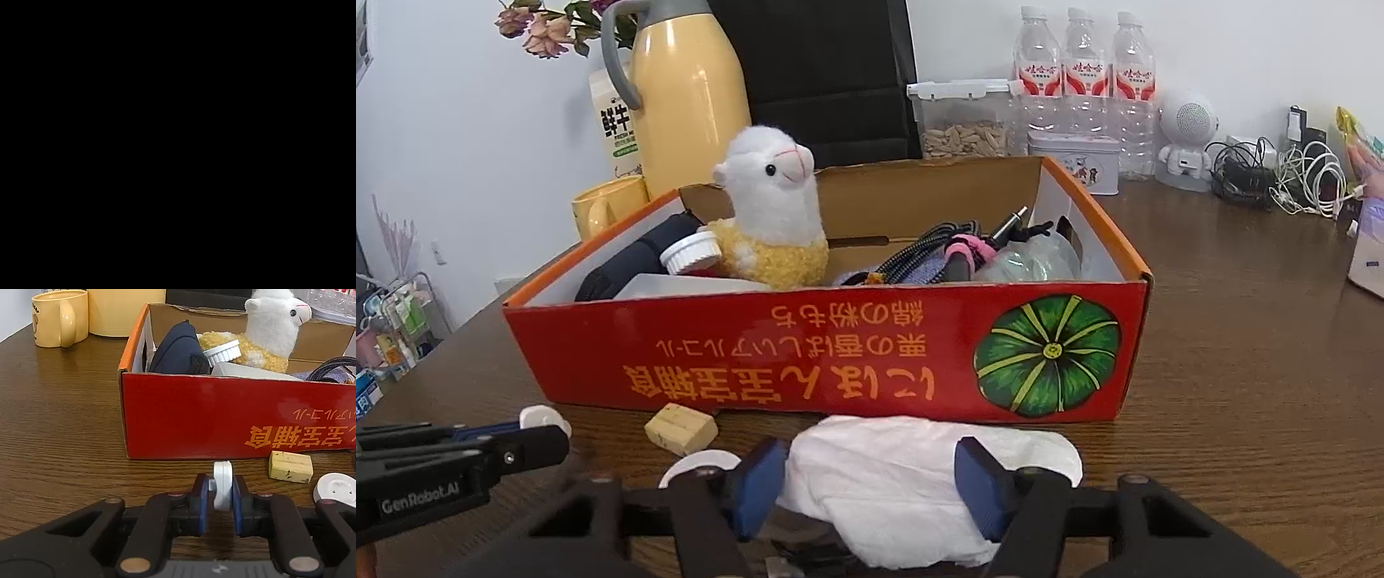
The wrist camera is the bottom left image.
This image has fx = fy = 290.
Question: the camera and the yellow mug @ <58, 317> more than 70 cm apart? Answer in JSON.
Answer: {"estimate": false}

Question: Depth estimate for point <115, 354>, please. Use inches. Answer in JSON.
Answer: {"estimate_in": 15.2}

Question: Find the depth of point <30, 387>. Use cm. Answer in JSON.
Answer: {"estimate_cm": 30.3}

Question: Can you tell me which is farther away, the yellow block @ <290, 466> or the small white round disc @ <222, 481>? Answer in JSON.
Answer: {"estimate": "yellow block"}

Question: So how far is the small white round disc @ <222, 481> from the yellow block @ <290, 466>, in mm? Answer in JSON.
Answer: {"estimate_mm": 82}

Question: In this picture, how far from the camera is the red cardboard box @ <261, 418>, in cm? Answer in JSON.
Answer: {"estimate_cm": 19.1}

